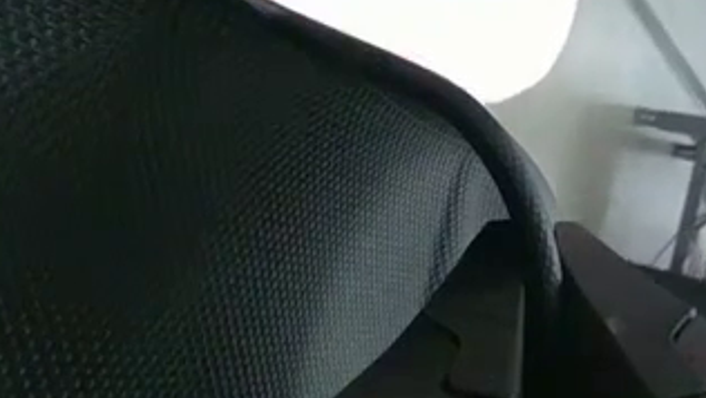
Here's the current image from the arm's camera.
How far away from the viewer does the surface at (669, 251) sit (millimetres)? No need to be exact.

2770

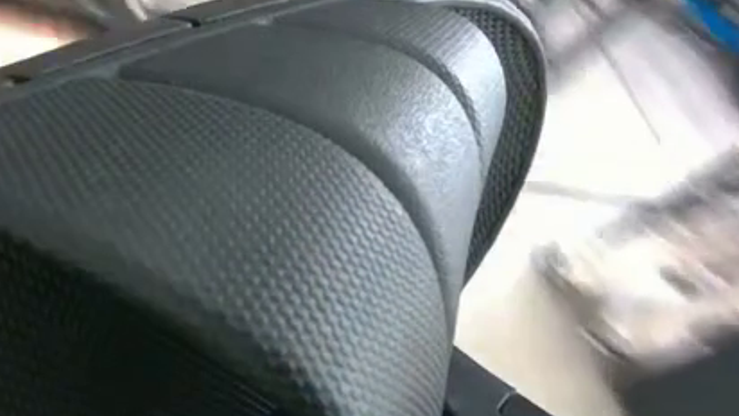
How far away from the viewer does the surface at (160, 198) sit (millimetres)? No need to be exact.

62

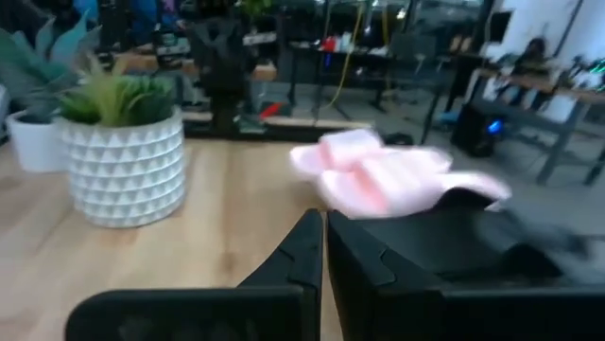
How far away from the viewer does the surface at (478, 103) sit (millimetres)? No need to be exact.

3351

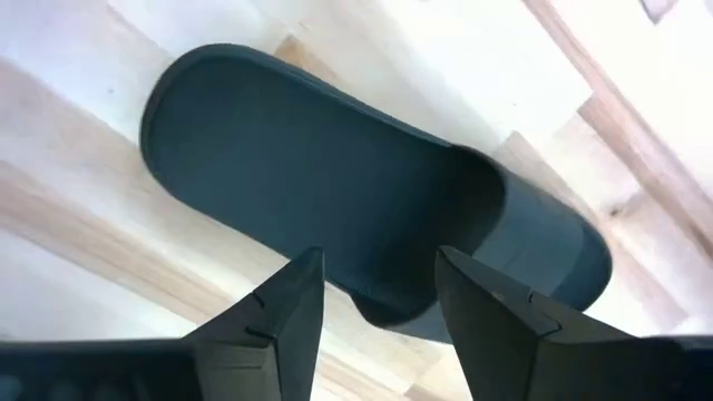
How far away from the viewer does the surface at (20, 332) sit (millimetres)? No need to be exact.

203

